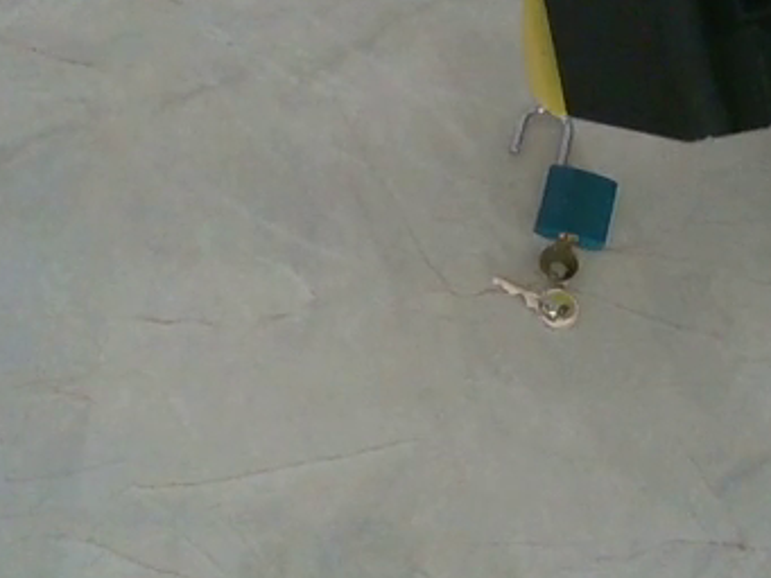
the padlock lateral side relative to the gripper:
right
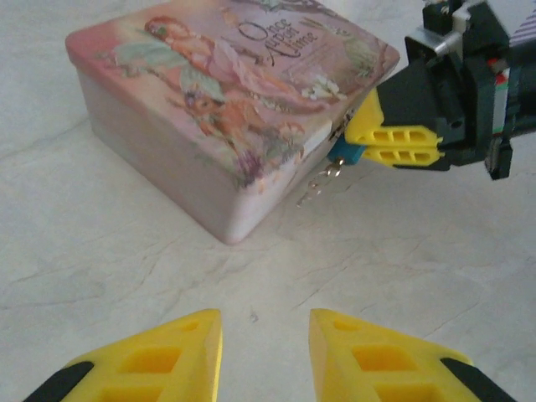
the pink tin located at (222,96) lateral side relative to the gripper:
left
